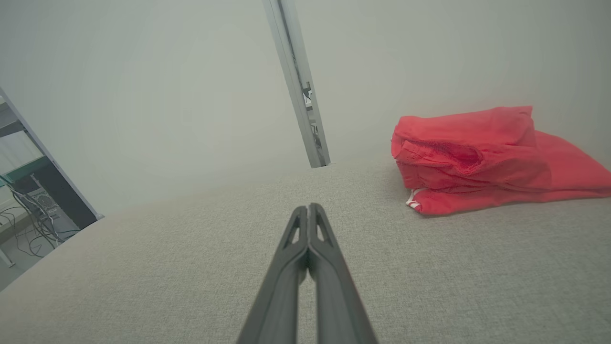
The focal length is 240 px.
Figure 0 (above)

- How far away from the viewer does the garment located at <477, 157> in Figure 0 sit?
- I'd estimate 23.8cm.
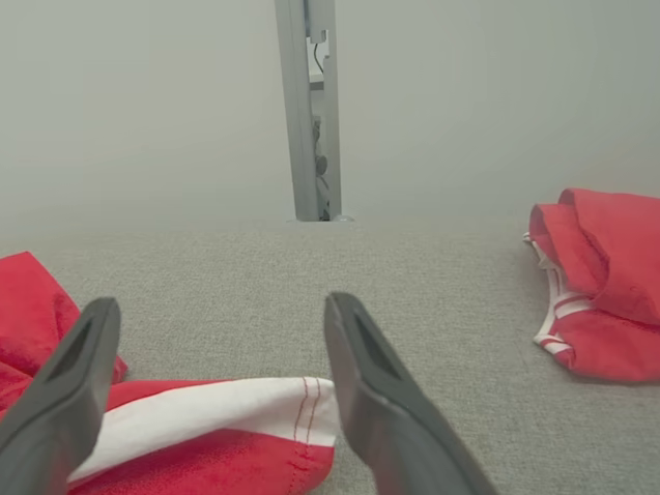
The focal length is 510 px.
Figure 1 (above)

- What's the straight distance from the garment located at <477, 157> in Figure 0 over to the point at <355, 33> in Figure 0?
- Just about 52.7cm.
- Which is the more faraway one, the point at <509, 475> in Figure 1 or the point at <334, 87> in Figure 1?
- Looks like the point at <334, 87> in Figure 1.
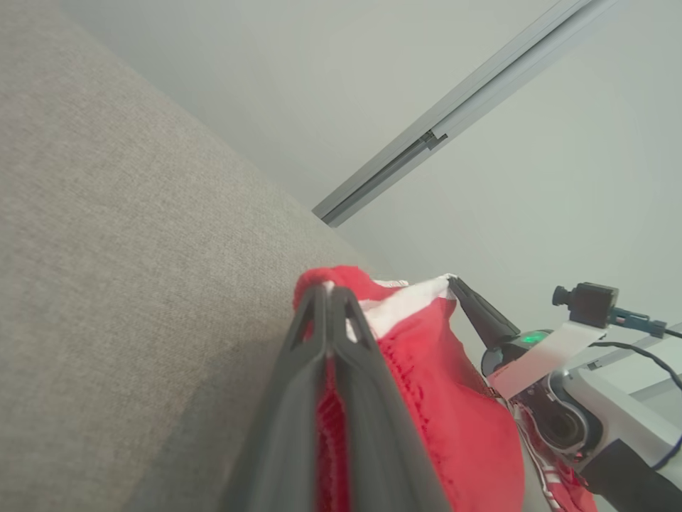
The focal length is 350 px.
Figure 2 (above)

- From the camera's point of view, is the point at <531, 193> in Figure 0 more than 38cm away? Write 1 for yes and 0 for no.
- 0
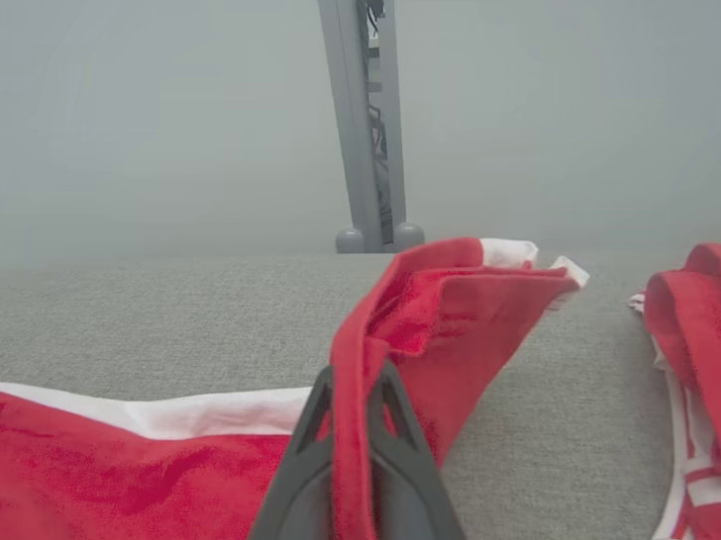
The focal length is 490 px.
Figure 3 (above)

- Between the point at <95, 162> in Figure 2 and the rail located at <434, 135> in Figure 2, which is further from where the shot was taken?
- The rail located at <434, 135> in Figure 2.
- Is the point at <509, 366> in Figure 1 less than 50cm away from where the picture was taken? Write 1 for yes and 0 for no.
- 1
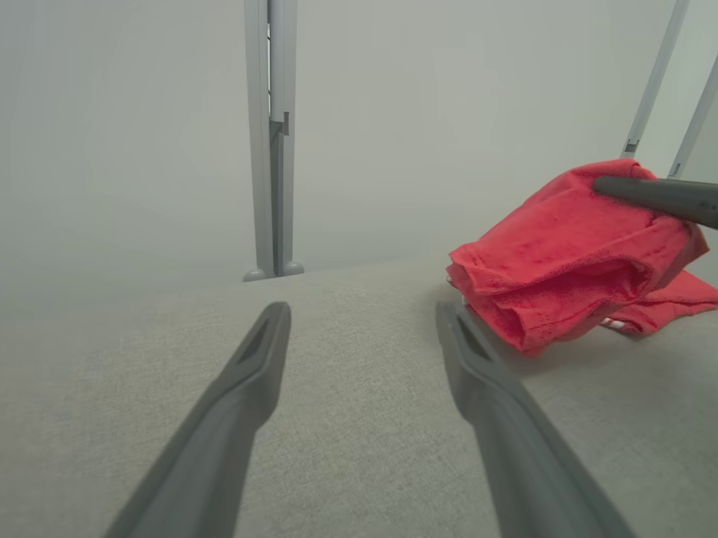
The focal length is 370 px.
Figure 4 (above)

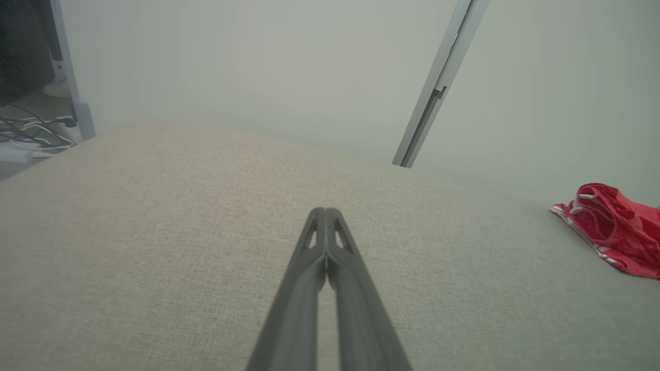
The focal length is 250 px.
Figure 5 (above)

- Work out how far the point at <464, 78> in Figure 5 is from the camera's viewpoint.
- 67.7cm from the camera.
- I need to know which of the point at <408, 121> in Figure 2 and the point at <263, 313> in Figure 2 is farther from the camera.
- The point at <408, 121> in Figure 2, by depth.
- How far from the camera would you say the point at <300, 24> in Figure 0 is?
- The depth is 60.6cm.
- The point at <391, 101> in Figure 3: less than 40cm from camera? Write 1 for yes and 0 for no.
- 0
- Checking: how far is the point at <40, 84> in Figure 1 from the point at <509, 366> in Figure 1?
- approx 74.8cm
